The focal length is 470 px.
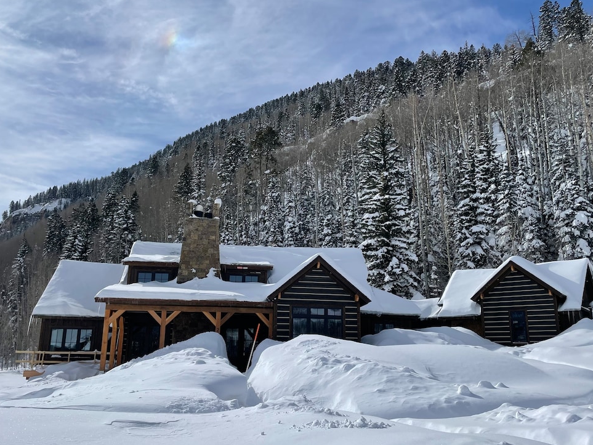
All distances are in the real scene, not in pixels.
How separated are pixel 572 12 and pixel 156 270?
82586mm

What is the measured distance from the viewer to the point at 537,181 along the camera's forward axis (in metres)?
41.7

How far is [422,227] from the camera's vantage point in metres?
39.5

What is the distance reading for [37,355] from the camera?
26.3 meters

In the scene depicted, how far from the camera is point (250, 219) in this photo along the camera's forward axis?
56271 millimetres

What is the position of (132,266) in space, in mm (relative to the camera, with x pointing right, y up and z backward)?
(-8744, -2363, -24847)

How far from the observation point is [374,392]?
386 inches

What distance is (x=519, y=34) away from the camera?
65.0 m

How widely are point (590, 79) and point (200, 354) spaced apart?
164 ft

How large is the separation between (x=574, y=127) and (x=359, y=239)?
21.8 meters

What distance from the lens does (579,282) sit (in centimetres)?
2207

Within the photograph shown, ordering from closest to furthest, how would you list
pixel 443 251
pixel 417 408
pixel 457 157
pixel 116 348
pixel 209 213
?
1. pixel 417 408
2. pixel 116 348
3. pixel 209 213
4. pixel 443 251
5. pixel 457 157

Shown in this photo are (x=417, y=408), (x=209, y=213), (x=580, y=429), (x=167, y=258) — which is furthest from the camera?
(x=209, y=213)

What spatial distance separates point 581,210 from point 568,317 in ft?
41.7

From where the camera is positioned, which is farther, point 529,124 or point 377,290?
point 529,124

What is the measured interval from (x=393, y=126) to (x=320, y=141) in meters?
18.7

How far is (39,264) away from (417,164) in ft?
166

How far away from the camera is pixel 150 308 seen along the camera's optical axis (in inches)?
792

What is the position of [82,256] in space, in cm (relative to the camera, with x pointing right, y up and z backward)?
(-2453, -397, -5368)

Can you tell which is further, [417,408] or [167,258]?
[167,258]

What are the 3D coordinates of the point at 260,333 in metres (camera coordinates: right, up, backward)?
(-1.80, -5.52, -23.01)

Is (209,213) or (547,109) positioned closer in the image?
(209,213)

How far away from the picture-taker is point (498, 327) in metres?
23.2
